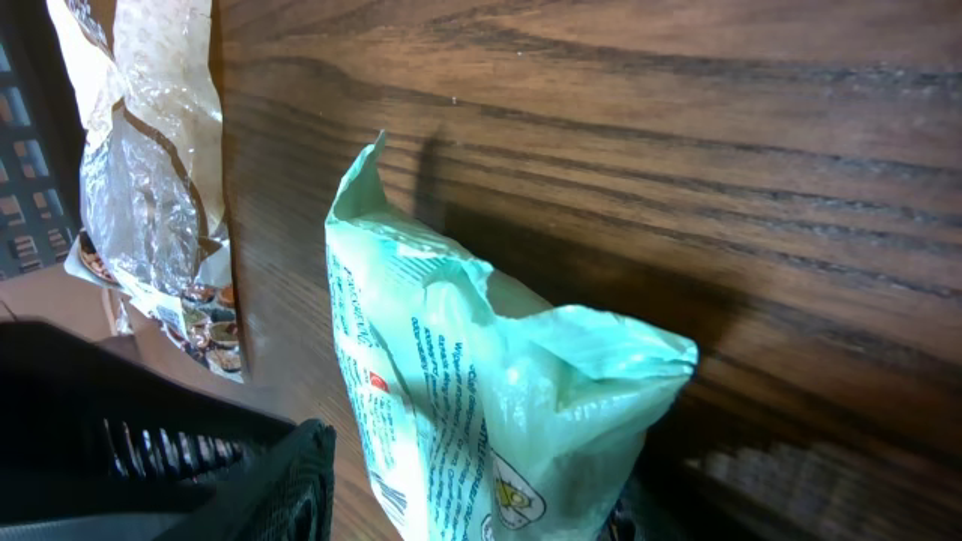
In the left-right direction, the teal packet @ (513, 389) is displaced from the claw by 0.2 inches to the right.
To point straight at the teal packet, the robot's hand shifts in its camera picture up.
